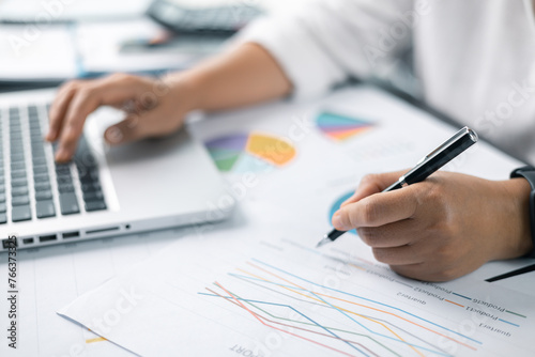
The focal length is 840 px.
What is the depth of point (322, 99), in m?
0.781
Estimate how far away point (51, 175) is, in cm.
61.8
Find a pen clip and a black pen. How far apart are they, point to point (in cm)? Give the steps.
Pen clip: pixel (449, 142), depth ≈ 52.7 cm
Black pen: pixel (425, 167), depth ≈ 53.8 cm
Difference across the image ≈ 2.0 cm
Depth difference = 53.8 − 52.7 = 1.1 cm
Distance = √(difference across the image² + depth difference²) = √(2.0² + 1.1²) = 2.3 cm
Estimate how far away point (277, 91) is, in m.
0.770
